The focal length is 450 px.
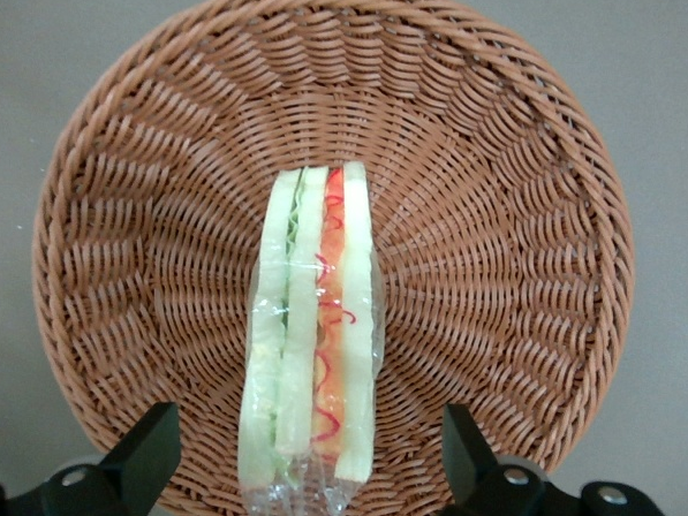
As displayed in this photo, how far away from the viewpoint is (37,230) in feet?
0.72

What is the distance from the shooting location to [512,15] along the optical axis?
0.814 feet

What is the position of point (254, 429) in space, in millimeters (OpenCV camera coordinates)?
(-32, 60, 156)

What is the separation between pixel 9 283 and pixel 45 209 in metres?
0.10

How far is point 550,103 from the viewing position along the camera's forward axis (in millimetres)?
195

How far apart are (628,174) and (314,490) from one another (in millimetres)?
243

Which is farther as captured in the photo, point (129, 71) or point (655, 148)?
point (655, 148)

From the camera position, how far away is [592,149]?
0.653 feet

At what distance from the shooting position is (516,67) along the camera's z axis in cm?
19.4

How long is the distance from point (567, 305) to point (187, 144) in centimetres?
22.1

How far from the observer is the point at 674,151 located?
25.6 centimetres

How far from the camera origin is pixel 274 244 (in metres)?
0.20

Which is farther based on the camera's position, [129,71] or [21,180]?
[21,180]

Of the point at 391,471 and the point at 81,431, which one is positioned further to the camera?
the point at 81,431

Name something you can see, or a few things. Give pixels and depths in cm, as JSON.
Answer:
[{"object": "sandwich", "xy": [310, 354], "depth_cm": 17.0}, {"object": "basket", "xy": [499, 215], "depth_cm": 24.9}]

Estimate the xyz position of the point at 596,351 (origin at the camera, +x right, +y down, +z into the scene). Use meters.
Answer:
(0.121, 0.045, 0.211)

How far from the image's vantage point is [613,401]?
28.0 cm

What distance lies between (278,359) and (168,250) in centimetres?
12.6
